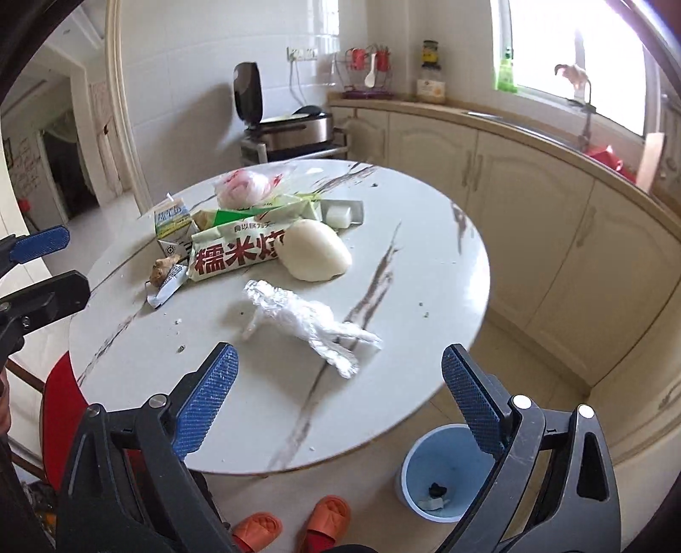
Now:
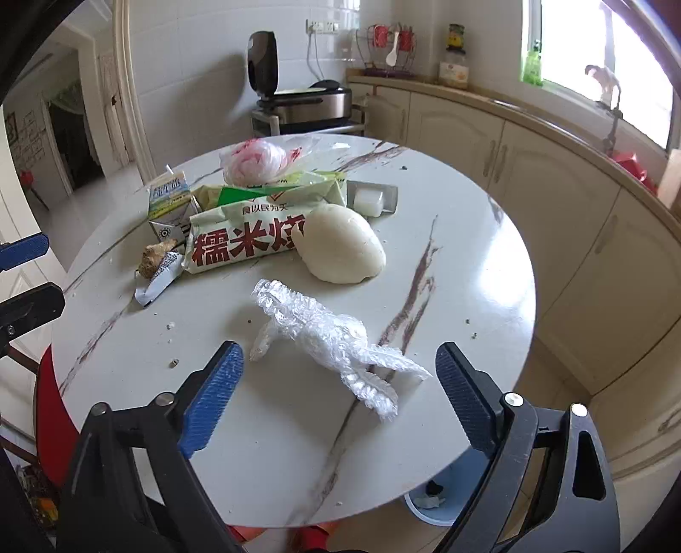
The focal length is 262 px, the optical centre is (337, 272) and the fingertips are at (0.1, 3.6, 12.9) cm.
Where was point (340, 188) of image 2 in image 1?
[313, 206]
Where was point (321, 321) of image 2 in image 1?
[295, 305]
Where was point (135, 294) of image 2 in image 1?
[147, 299]
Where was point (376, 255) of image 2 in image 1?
[343, 257]
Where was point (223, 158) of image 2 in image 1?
[216, 187]
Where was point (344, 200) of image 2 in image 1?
[318, 216]
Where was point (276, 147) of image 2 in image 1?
[259, 175]
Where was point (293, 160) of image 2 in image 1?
[275, 185]
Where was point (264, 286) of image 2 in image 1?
[253, 284]
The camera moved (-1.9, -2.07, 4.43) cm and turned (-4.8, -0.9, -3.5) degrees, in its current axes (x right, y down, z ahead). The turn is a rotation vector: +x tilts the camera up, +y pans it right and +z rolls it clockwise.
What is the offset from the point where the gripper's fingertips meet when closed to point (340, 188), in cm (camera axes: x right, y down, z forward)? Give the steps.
Match in image 1: (313, 206)
Lens distortion: small
Corrected for the turn = (313, 206) rotated by (4.8, 0.9, 3.5) degrees = (321, 181)
Disparity in x = 321 - 340 = -19 px
Pixels from centre = 321 - 337 = -16 px
Depth = (focal length × move right - pixels from centre × move ahead) / disparity = (262 × (-1.9) - (-16) × 4.43) / (-19) = (-497.8 - (-70.88)) / (-19) = -426.92 / (-19) = 22.5 cm
Right of the camera ≈ 0.3 cm
Down from the camera ≈ -7.5 cm
From the fingertips = (right, down, depth) - fingertips = (0.3, -7.5, 22.5) - (0.1, 3.6, 12.9) = (0.2, -11.1, 9.6) cm
Between the fingers? no
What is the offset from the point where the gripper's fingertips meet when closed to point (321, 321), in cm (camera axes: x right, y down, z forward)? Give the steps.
Match in image 1: (295, 305)
Lens distortion: small
Corrected for the turn = (295, 305) rotated by (4.8, 0.9, 3.5) degrees = (298, 280)
Disparity in y = 280 - 321 = -41 px
Pixels from centre = 280 - 272 = 8 px
Depth = (focal length × move down - pixels from centre × move ahead) / disparity = (262 × (-2.07) - 8 × 4.43) / (-41) = (-542.34 - 35.44) / (-41) = -577.78 / (-41) = 14.1 cm
Right of the camera = (x - centre x) × depth / focal length = (321 - 337) × 14.1 / 262 = -0.9 cm
Down from the camera = (y - centre y) × depth / focal length = (321 - 272) × 14.1 / 262 = 2.6 cm
From the fingertips = (right, down, depth) - fingertips = (-0.9, 2.6, 14.1) - (0.1, 3.6, 12.9) = (-1.0, -1.0, 1.2) cm
Between the fingers? maybe
